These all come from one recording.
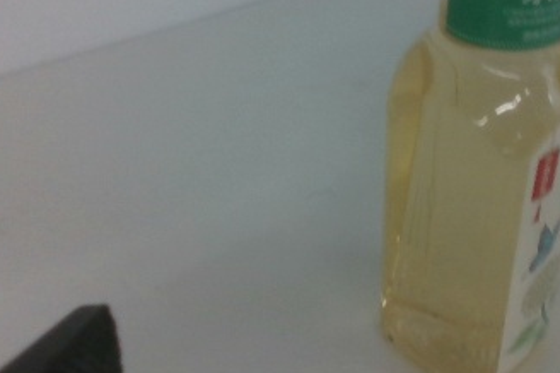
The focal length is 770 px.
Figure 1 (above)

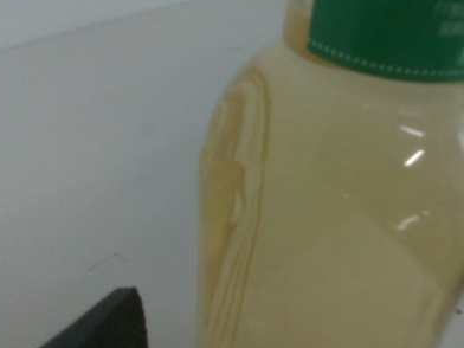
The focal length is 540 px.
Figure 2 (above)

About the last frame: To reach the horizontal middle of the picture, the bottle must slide left.
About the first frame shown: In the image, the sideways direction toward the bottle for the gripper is right.
